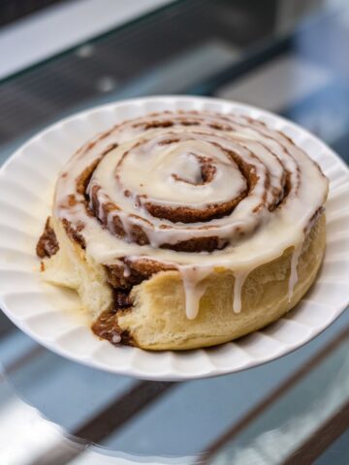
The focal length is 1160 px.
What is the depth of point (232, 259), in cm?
46.4
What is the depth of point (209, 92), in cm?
64.9
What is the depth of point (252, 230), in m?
0.47
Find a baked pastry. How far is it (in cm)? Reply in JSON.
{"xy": [185, 228], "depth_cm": 47.4}
